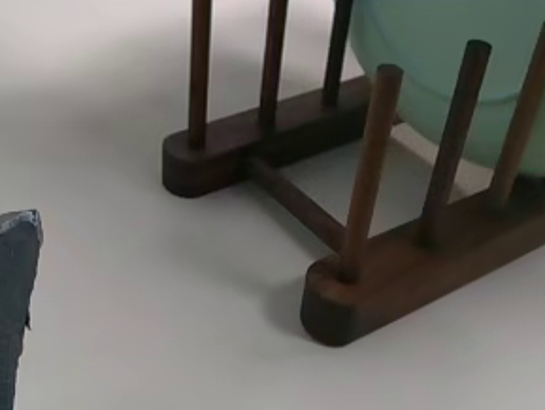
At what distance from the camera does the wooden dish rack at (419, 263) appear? 262 millimetres
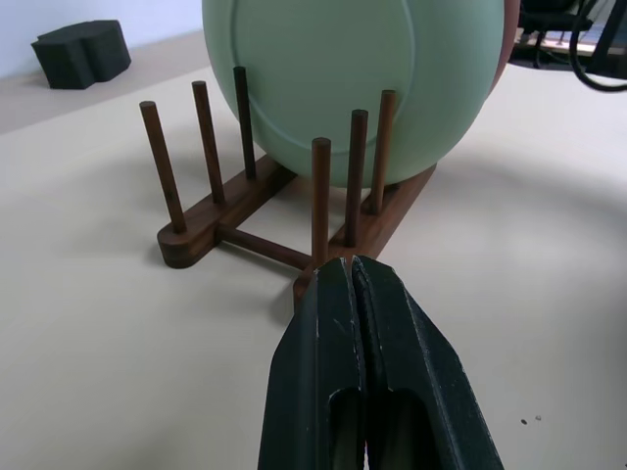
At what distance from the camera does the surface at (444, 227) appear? 269 millimetres
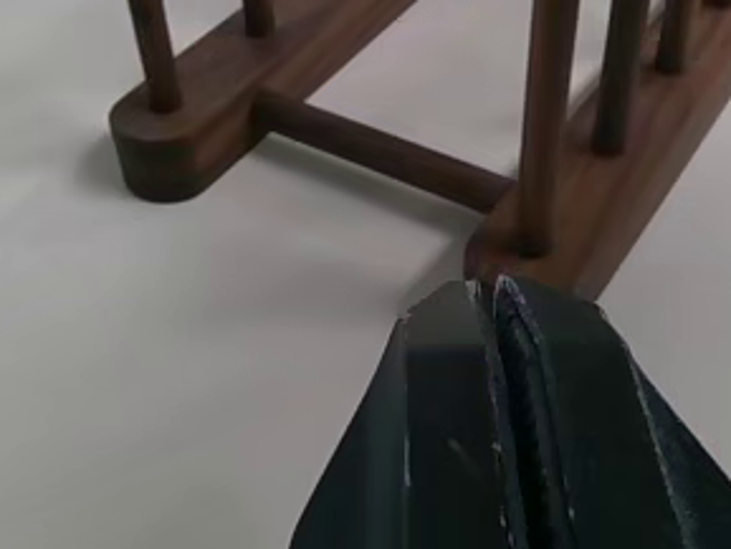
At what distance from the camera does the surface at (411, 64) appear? 278 millimetres
